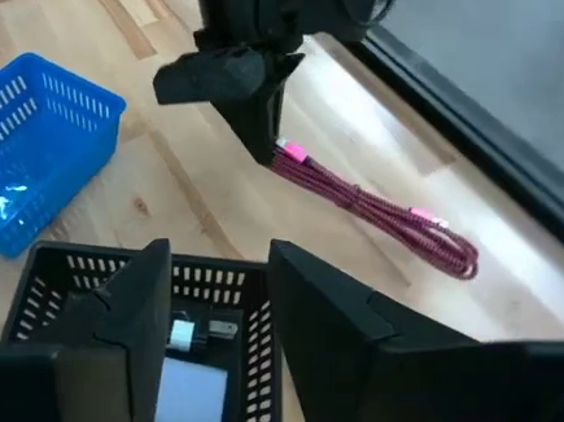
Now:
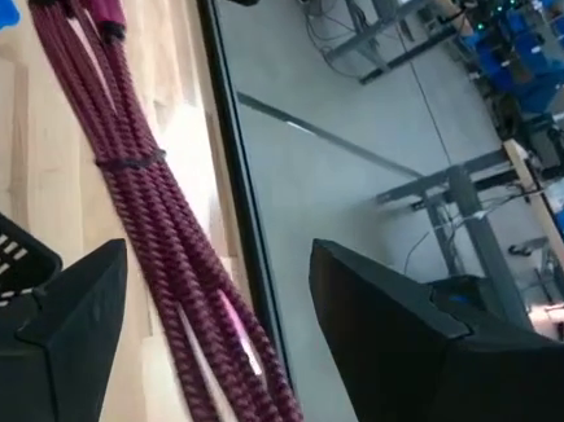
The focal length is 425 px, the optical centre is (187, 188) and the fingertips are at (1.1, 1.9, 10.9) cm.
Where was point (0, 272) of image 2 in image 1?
[237, 301]
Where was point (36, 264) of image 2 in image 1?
[257, 280]
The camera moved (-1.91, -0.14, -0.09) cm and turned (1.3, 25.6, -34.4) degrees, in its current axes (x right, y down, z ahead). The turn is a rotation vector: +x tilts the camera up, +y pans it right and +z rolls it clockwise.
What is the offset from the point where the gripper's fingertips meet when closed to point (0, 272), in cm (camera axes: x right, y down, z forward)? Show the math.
Same point in image 1: (237, 301)
Lens distortion: small
Corrected for the turn = (237, 301) rotated by (-1.3, -25.6, 34.4) degrees = (-32, 271)
Disparity in x = -32 - 0 = -32 px
Pixels from centre = -32 - 187 = -219 px
Depth = (focal length * move right - pixels from centre * move ahead) / disparity = (425 * (-1.91) - (-219) * (-0.09)) / (-32) = (-811.75 - 19.71) / (-32) = -831.46 / (-32) = 26.0 cm
Right of the camera = (x - centre x) * depth / focal length = (0 - 187) * 26.0 / 425 = -11.4 cm
Down from the camera = (y - centre y) * depth / focal length = (272 - 188) * 26.0 / 425 = 5.1 cm
From the fingertips = (right, down, depth) - fingertips = (-11.4, 5.1, 26.0) - (1.1, 1.9, 10.9) = (-12.5, 3.2, 15.1) cm
Would closing now pinch that exact spot? no
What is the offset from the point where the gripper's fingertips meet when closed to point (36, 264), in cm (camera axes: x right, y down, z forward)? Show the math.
Same point in image 1: (257, 280)
Lens distortion: small
Corrected for the turn = (257, 280) rotated by (-1.3, -25.6, 34.4) degrees = (2, 262)
Disparity in x = 2 - 36 = -34 px
Pixels from centre = 2 - 187 = -185 px
Depth = (focal length * move right - pixels from centre * move ahead) / disparity = (425 * (-1.91) - (-185) * (-0.09)) / (-34) = (-811.75 - 16.65) / (-34) = -828.4 / (-34) = 24.4 cm
Right of the camera = (x - centre x) * depth / focal length = (36 - 187) * 24.4 / 425 = -8.7 cm
Down from the camera = (y - centre y) * depth / focal length = (264 - 188) * 24.4 / 425 = 4.4 cm
From the fingertips = (right, down, depth) - fingertips = (-8.7, 4.4, 24.4) - (1.1, 1.9, 10.9) = (-9.8, 2.5, 13.5) cm
Would closing now pinch that exact spot? no
